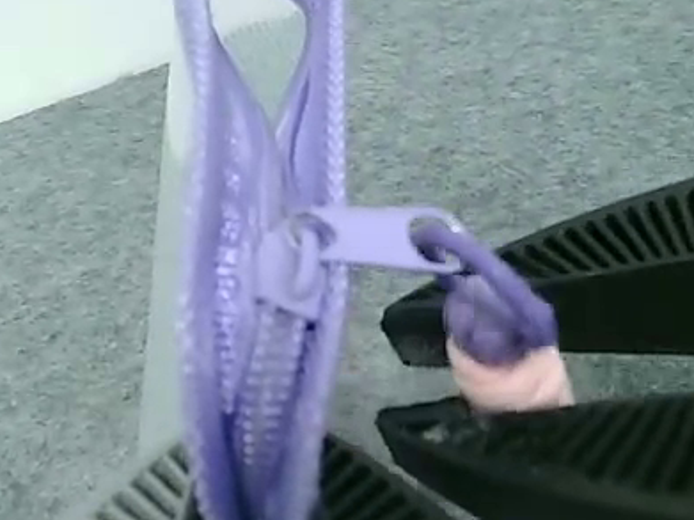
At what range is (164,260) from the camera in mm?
399

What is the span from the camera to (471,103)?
0.50 meters

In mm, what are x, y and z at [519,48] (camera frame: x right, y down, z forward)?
(114, -139, 549)

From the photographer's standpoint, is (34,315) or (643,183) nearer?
(34,315)

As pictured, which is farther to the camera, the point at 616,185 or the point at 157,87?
the point at 157,87

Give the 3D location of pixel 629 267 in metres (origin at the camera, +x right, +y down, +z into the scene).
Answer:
(0.049, 0.001, 0.142)

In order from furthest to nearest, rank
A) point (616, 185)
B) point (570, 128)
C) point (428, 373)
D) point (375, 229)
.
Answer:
1. point (570, 128)
2. point (616, 185)
3. point (428, 373)
4. point (375, 229)

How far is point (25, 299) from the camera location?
378 mm

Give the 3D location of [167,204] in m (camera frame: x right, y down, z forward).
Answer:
(-0.097, -0.030, 0.432)

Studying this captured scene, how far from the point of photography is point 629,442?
0.11m

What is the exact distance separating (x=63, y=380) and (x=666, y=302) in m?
0.27

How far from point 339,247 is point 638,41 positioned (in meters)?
0.51

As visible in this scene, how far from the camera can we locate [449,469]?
0.13 metres

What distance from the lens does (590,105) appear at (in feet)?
1.62

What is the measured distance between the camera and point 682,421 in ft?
0.37

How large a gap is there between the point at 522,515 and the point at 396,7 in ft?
1.74

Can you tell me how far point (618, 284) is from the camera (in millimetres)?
144

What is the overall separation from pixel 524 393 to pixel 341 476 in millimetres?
35

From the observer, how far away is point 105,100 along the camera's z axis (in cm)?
51.3

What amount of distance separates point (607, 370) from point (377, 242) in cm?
26.7

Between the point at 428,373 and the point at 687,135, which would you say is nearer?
the point at 428,373

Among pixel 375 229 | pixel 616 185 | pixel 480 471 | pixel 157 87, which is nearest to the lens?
pixel 375 229

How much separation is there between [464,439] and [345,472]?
24 mm
